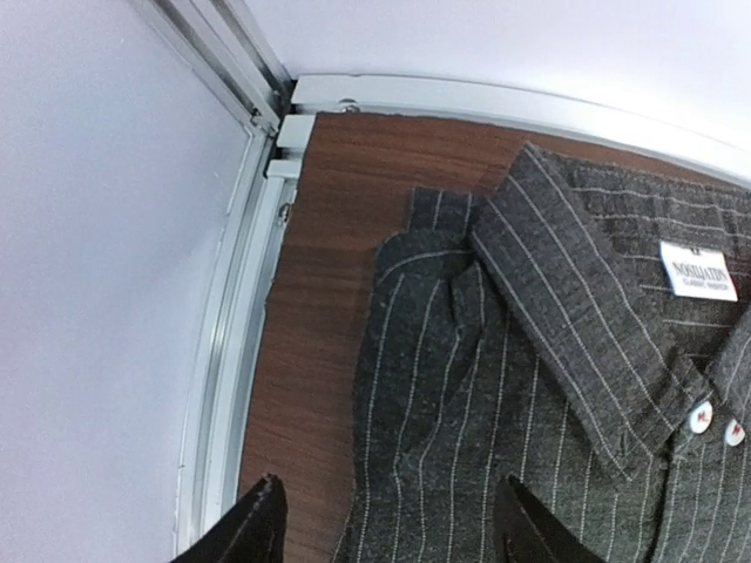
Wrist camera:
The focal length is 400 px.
(1) how far sideways is the white button at <699, 416> from the tool tip
(in centimetres)
Solution: Just about 10.5 centimeters right.
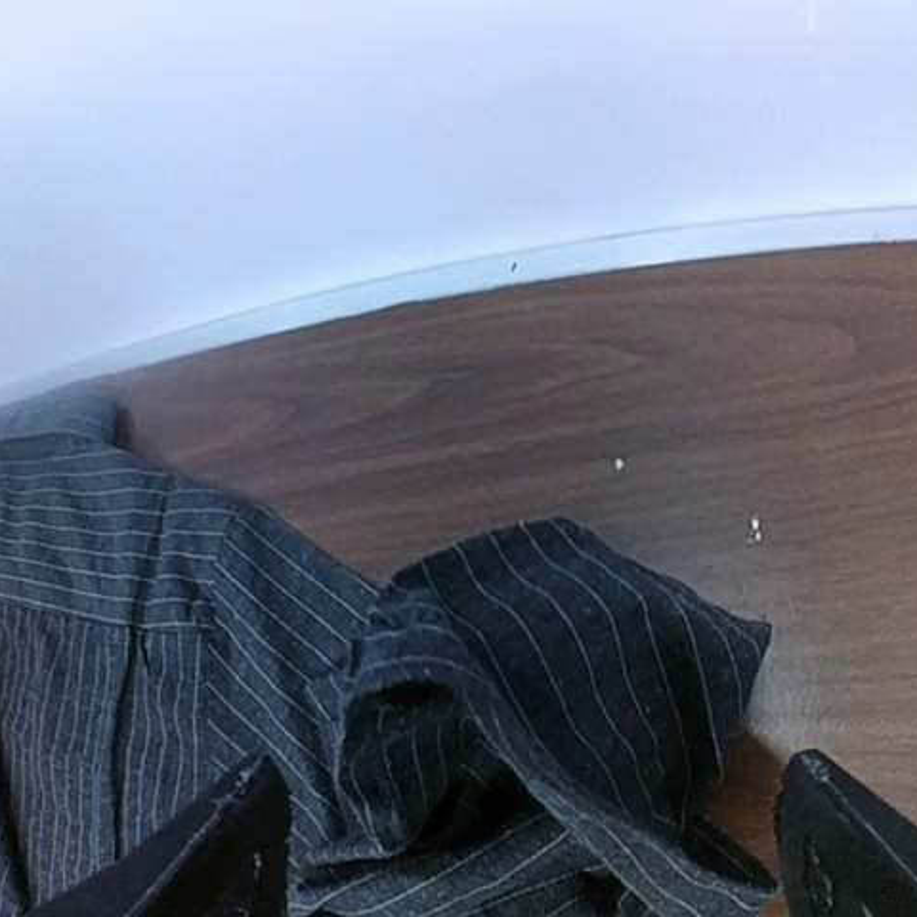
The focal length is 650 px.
(2) how far sideways is the striped cloth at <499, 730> from the tool tip
(in centimetres)
Solution: Just about 0.7 centimeters left.
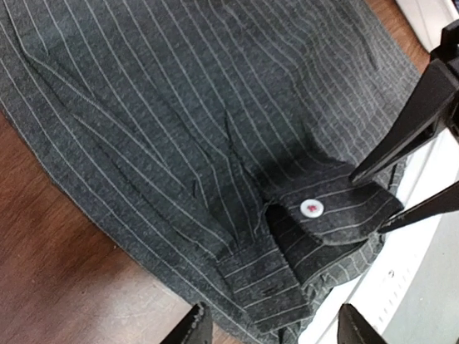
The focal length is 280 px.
(3) how far sideways is the white button from the tool tip
(in centimetres)
Solution: Just about 1.9 centimeters right.
